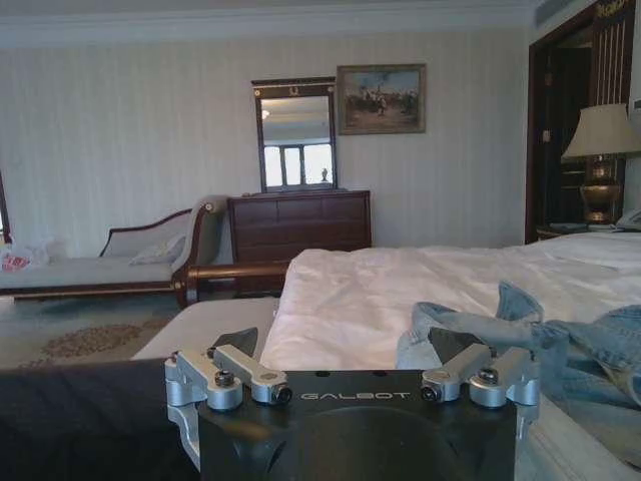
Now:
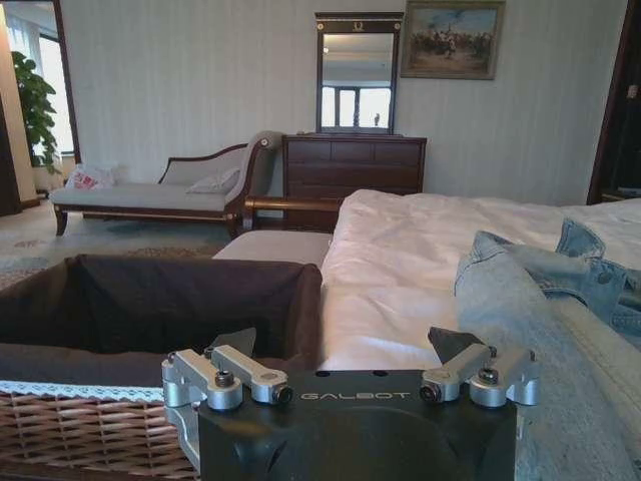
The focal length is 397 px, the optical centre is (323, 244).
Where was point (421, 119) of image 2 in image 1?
[362, 173]
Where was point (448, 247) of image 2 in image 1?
[394, 309]
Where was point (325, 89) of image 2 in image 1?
[268, 149]
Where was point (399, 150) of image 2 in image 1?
[344, 204]
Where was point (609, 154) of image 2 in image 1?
[537, 192]
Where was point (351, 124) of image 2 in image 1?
[296, 182]
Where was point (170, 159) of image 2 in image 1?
[111, 231]
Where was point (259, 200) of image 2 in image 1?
[204, 269]
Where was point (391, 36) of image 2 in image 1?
[325, 98]
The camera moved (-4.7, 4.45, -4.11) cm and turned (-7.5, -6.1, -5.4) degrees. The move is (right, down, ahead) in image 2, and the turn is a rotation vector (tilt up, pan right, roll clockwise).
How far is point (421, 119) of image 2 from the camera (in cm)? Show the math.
In image 1: (362, 173)
Lens distortion: small
Corrected for the turn = (362, 173) rotated by (7.5, 6.1, 5.4) degrees = (417, 122)
Shift in x = 417 - 421 = -4 px, too small to triangulate
Depth ≈ 356.5 cm
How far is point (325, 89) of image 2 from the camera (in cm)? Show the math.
In image 1: (268, 149)
Lens distortion: small
Corrected for the turn = (268, 149) rotated by (7.5, 6.1, 5.4) degrees = (321, 90)
Shift in x = 321 - 325 = -4 px, too small to triangulate
Depth ≈ 352.7 cm
